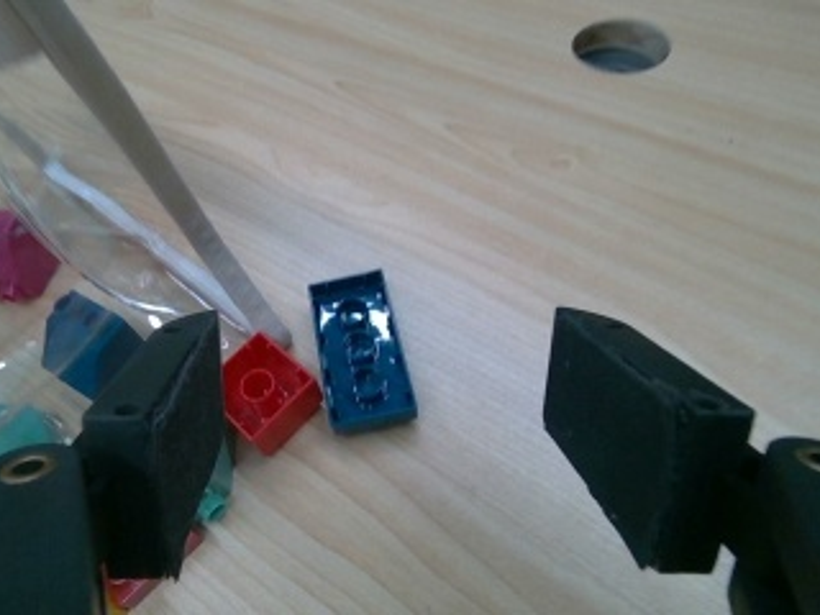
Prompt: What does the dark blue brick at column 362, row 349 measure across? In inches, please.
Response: Around 1.2 inches across.

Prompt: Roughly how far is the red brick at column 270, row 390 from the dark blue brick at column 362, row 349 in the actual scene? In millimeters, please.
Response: It's about 41 millimeters.

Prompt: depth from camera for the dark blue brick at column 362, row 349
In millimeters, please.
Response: The camera is 217 millimeters from the dark blue brick at column 362, row 349.

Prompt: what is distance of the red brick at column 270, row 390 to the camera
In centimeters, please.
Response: The red brick at column 270, row 390 sits about 19.8 centimeters away.

